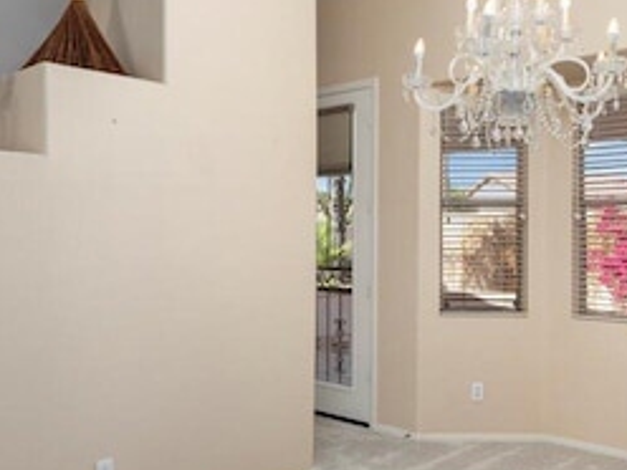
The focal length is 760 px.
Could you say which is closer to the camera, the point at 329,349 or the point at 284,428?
the point at 284,428

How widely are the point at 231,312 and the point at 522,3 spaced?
191 centimetres

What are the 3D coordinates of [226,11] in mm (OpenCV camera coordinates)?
(-401, -1057, 3638)

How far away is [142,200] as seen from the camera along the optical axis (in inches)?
131

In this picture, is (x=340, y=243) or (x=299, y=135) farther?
(x=340, y=243)

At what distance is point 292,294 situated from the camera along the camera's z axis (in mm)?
3945

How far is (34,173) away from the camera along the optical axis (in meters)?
2.98

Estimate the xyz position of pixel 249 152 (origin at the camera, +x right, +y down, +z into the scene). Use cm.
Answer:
(-30, -40, 374)

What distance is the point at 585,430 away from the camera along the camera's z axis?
4421 mm

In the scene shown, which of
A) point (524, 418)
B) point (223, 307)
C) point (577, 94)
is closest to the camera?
point (577, 94)

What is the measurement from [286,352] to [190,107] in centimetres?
133

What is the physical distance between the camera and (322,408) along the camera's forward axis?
5.29m

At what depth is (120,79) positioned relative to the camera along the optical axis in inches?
127

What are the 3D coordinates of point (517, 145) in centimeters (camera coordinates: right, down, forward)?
(127, -55, 464)

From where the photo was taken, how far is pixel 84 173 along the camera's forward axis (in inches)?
123

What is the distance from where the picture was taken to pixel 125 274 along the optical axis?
3270 mm

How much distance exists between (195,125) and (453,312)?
81.7 inches

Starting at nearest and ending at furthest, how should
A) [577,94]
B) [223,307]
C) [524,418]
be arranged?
[577,94] → [223,307] → [524,418]

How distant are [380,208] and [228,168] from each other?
4.97ft

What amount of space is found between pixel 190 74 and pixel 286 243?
38.6 inches

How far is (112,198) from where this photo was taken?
322cm

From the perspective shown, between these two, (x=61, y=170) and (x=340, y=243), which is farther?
(x=340, y=243)

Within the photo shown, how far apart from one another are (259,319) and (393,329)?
1298 mm
